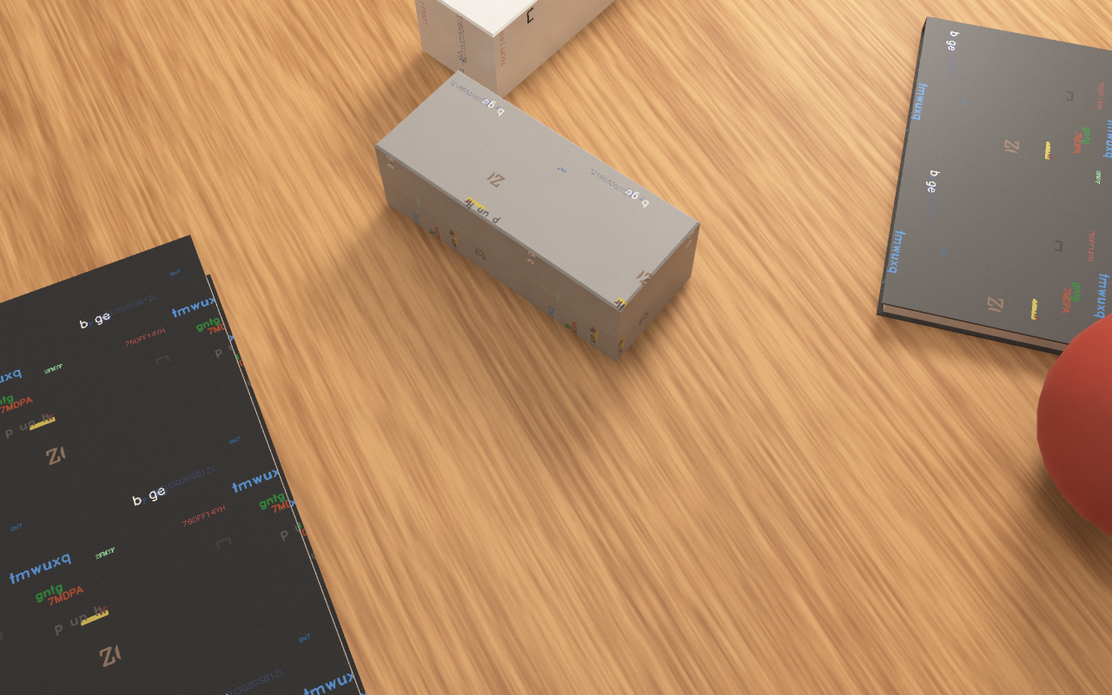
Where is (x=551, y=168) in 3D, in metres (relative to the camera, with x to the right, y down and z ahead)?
(-0.002, -0.065, 0.425)

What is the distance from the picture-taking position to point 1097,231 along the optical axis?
17.49 inches

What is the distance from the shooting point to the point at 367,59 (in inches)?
19.72

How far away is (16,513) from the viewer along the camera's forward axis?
14.68 inches

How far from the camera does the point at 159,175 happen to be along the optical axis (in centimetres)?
47.2

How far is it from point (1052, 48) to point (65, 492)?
0.421 metres

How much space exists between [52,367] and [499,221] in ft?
0.530

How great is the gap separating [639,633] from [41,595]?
0.189 meters

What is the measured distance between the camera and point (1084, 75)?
0.482 meters

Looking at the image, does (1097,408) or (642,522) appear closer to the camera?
(1097,408)

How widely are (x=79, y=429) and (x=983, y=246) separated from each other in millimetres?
332

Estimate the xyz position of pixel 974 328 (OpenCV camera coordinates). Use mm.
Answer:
(155, -7, 431)

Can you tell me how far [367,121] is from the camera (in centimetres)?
48.5

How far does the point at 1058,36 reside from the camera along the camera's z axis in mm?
504

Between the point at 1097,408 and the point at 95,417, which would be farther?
the point at 95,417

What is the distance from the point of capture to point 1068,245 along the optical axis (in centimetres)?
44.1

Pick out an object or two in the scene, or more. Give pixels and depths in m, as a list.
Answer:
- box (538, 213): 0.416 m

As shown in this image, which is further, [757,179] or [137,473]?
[757,179]
